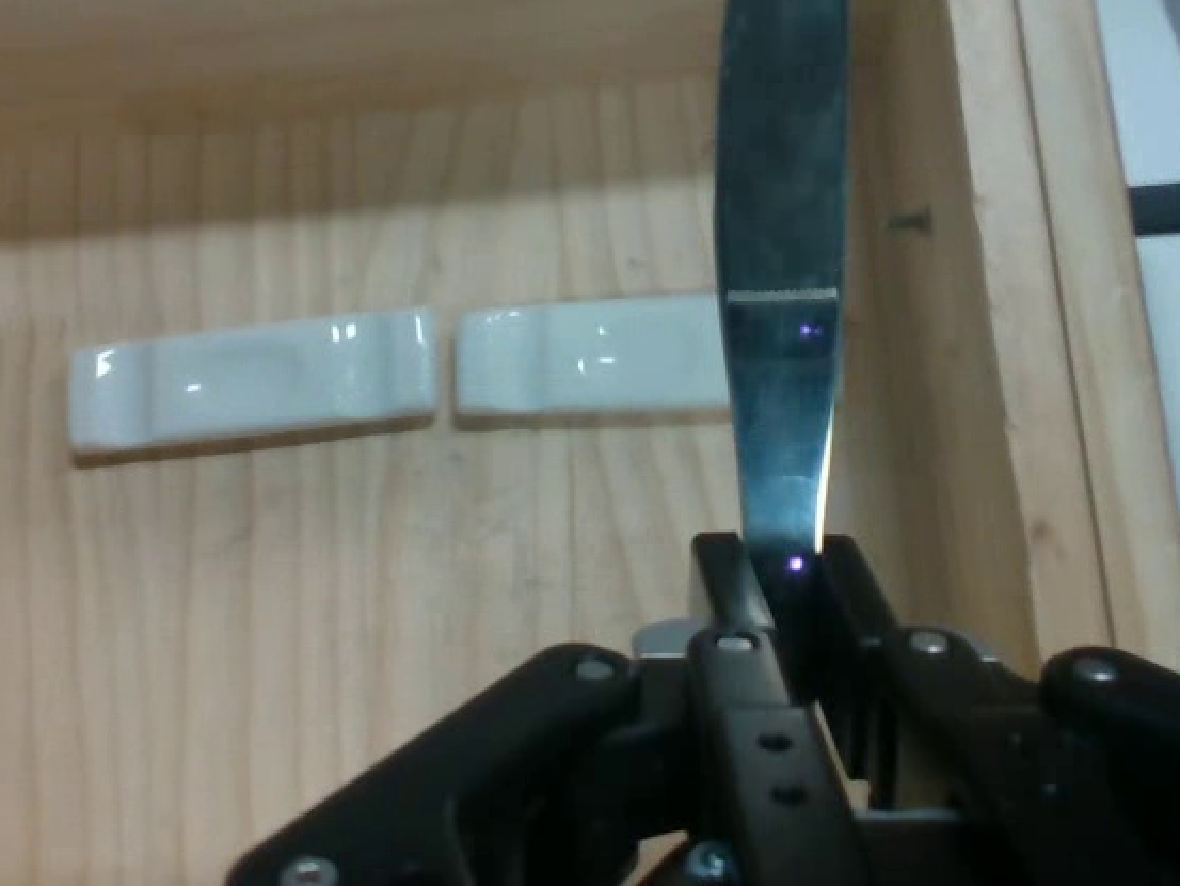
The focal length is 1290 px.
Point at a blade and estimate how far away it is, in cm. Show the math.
Location: (782, 184)
Endpoints: (716, 250), (846, 252)
Apparent span = √((846 − 716)² + (252 − 250)²) = 130 px
Physical span ≈ 1.7 cm
Depth = focal length × physical span ÷ apparent span = 1290 × 1.7 ÷ 130 = 16.9 cm
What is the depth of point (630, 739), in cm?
13.0
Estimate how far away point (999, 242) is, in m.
0.289
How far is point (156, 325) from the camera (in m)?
0.409
